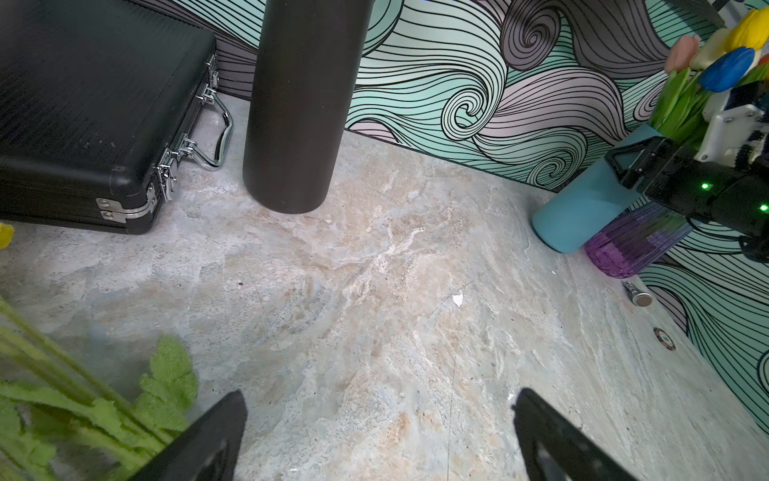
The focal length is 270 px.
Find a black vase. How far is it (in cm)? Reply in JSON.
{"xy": [313, 32], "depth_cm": 20.3}
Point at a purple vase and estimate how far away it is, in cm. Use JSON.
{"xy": [639, 236], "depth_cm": 51.8}
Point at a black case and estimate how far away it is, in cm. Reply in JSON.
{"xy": [108, 71], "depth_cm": 25.8}
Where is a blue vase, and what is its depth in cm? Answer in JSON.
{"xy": [594, 199], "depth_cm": 46.1}
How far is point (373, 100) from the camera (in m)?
0.504
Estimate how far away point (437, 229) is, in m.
0.427
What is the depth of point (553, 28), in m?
0.472
